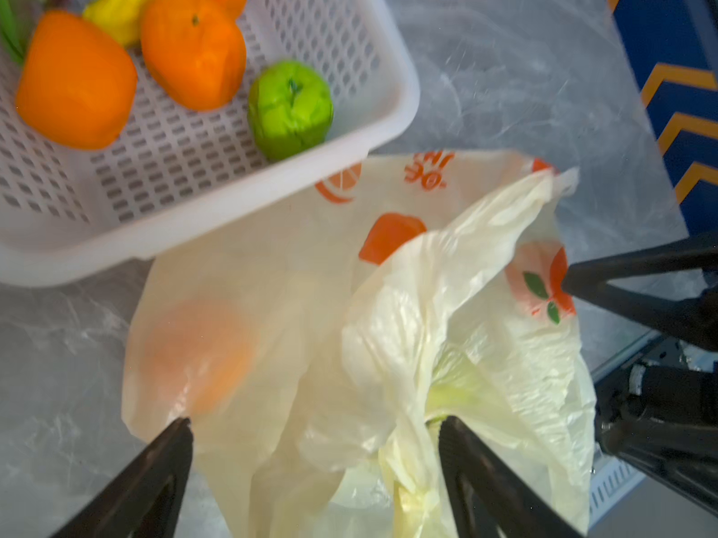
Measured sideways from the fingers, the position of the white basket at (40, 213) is 6 inches left.
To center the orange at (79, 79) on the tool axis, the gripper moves 5 inches left and 4 inches up.
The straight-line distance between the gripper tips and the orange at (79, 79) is 9 inches.
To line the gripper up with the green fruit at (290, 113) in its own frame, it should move 1 inch left and 3 inches up.
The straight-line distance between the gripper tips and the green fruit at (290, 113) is 8 inches.
